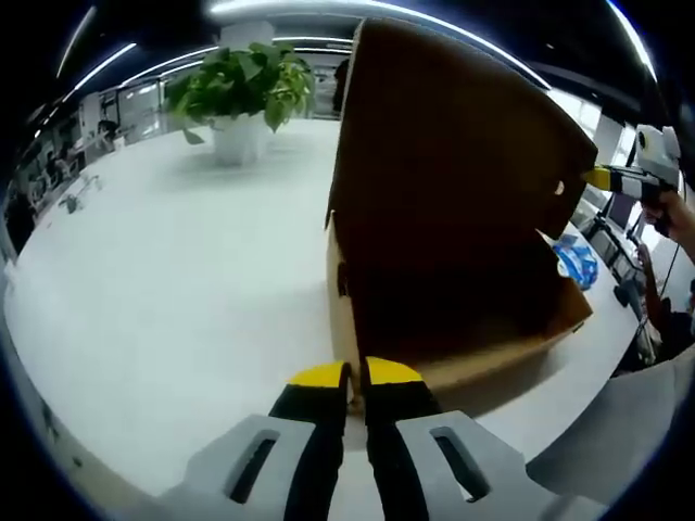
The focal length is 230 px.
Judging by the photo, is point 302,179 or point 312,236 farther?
point 302,179

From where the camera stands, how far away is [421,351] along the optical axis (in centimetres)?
20.2

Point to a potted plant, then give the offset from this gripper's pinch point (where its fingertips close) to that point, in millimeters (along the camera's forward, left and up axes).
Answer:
(244, 91), offset (191, 211, 371)

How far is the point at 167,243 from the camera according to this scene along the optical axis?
0.847ft

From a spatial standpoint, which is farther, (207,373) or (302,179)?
(302,179)

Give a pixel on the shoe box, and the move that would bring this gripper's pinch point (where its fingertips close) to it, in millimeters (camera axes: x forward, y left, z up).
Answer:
(456, 262), offset (127, -120, 46)

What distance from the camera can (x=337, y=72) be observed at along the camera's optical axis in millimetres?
2049

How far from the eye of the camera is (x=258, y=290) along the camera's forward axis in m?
0.236

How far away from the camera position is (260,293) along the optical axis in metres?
0.232

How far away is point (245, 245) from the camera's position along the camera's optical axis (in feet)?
0.920

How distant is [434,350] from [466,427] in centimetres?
16.6

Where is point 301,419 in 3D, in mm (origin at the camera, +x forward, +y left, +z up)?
(61, 18, -54)

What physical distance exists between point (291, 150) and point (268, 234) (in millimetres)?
368

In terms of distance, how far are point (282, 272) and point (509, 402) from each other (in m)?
0.299

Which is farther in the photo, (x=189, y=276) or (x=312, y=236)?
(x=312, y=236)

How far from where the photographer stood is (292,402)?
7.0cm

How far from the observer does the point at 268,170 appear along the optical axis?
448 mm

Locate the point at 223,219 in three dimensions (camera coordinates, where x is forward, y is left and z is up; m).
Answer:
(0.312, 0.207, 0.061)

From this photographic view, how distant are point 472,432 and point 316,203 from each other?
0.373 metres

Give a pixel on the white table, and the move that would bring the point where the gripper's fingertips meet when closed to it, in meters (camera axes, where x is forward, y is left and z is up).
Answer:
[185, 282], offset (0.096, 0.204, 0.021)
